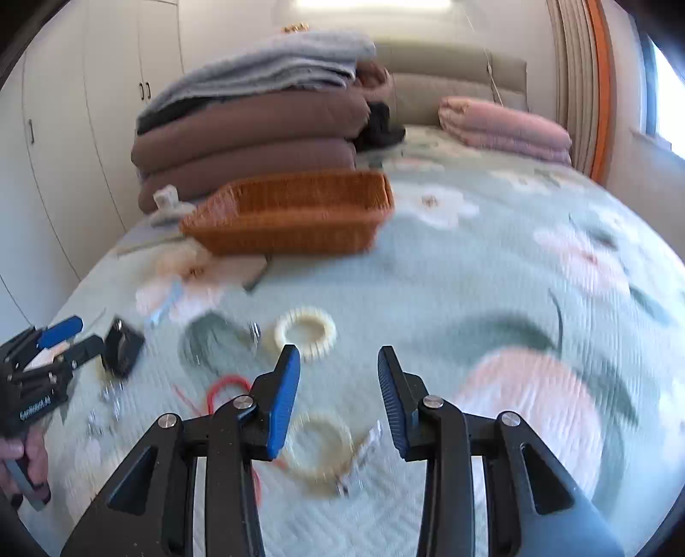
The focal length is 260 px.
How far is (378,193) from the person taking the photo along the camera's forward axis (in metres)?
0.359

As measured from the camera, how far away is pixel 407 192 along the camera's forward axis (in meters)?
0.490

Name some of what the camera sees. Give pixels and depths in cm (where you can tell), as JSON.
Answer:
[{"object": "basket", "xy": [290, 231], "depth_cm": 29.1}, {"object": "cream bead bracelet", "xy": [329, 333]}, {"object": "blurred pearl bracelet", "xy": [317, 476]}]

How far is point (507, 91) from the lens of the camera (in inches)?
42.78

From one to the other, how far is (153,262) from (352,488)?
449 millimetres

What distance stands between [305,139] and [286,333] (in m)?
0.471

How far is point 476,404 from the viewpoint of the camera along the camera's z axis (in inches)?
6.54

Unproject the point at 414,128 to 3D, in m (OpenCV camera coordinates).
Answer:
(0.414, -0.887, 1.266)

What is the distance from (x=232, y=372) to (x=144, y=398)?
0.102m

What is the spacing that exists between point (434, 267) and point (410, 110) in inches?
55.61

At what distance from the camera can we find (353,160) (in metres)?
0.540

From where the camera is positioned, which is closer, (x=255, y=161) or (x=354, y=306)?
(x=354, y=306)

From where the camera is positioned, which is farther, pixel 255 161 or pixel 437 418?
pixel 255 161

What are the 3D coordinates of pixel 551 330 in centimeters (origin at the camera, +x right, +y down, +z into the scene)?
(21.7, 4.7, 20.5)

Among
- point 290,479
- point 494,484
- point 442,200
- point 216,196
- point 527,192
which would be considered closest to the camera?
point 494,484

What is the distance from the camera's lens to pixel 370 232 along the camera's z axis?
0.293 m

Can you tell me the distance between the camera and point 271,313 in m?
0.260

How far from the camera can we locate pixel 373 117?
0.765 metres
